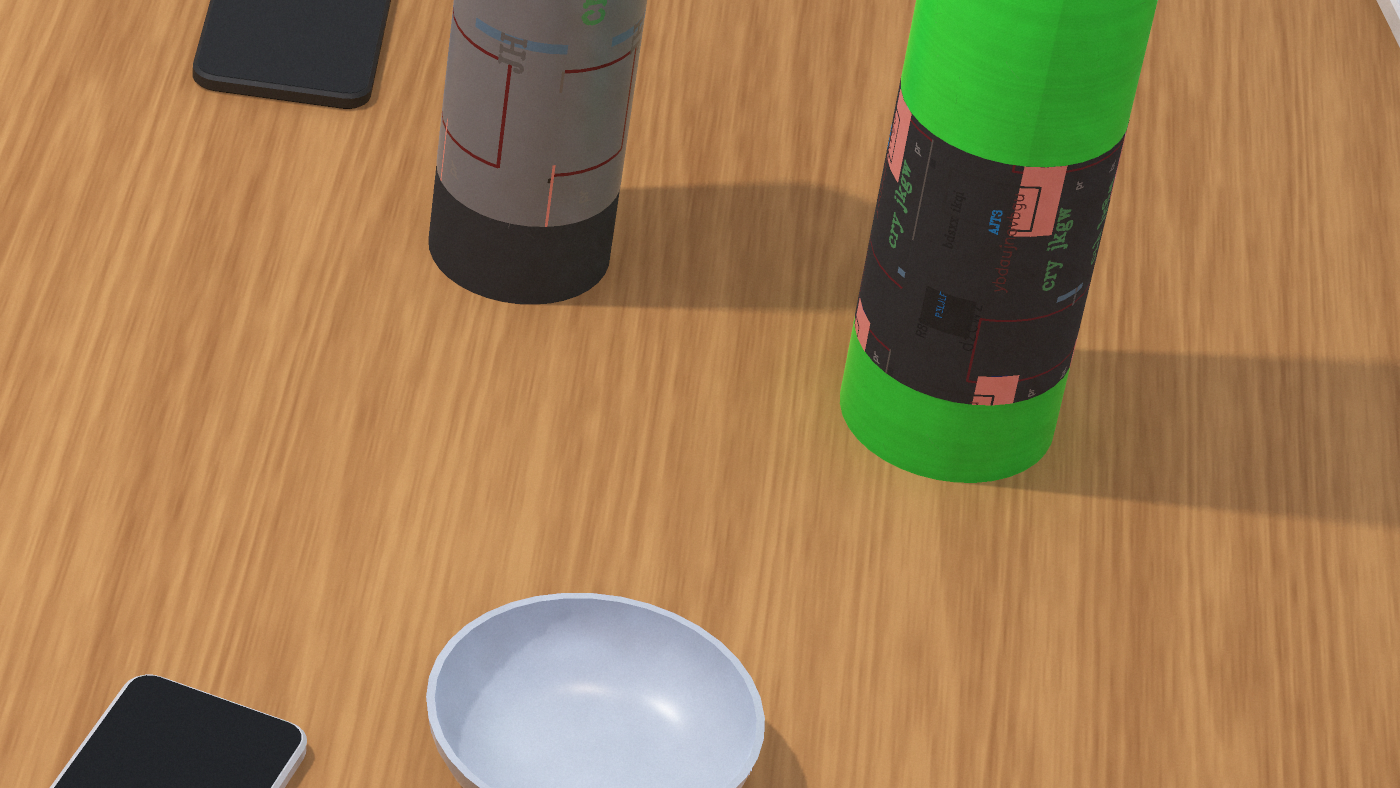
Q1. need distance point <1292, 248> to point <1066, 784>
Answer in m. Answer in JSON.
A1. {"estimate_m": 0.37}

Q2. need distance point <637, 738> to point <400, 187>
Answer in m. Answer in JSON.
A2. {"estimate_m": 0.34}

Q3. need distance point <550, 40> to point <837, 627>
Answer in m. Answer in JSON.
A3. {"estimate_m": 0.25}

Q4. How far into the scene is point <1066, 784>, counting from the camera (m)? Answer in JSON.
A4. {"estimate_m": 1.46}

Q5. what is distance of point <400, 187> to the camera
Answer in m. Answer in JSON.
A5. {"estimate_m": 1.69}

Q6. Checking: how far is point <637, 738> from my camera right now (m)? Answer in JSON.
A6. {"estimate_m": 1.44}

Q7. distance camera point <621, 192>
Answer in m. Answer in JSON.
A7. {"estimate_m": 1.70}

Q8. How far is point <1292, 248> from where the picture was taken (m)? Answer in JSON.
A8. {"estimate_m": 1.74}

